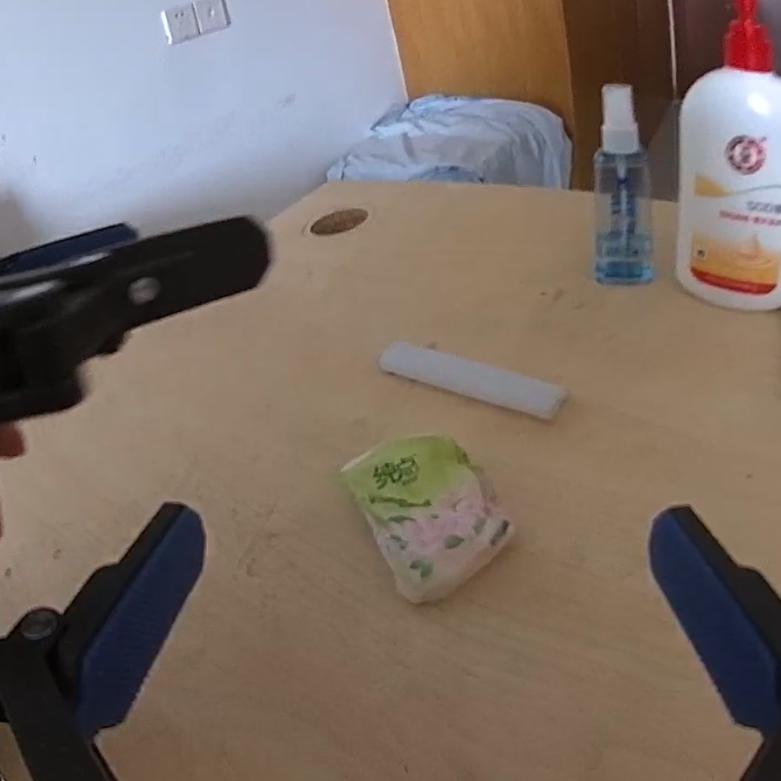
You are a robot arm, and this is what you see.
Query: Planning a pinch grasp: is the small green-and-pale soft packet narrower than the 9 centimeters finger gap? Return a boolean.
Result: True
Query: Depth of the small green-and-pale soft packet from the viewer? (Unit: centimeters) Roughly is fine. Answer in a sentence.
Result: Looking through the camera, the small green-and-pale soft packet is about 21 centimeters away.
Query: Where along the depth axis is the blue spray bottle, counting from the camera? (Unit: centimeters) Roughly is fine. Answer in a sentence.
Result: The camera depth at the blue spray bottle is 29 centimeters.
